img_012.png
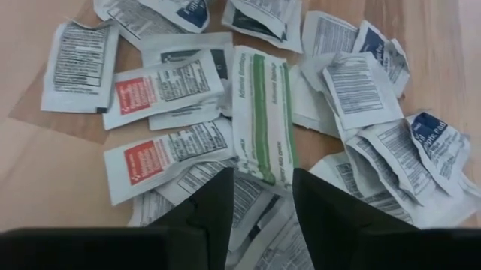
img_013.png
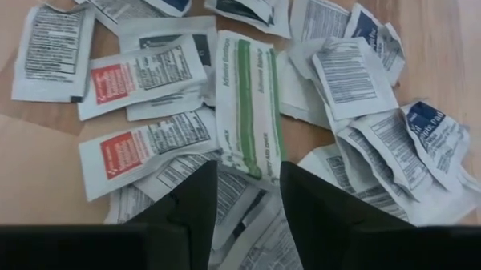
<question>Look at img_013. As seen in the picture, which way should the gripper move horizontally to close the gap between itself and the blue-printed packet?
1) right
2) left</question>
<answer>1</answer>
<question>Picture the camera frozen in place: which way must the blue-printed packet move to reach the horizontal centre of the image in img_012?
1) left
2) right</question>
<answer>1</answer>
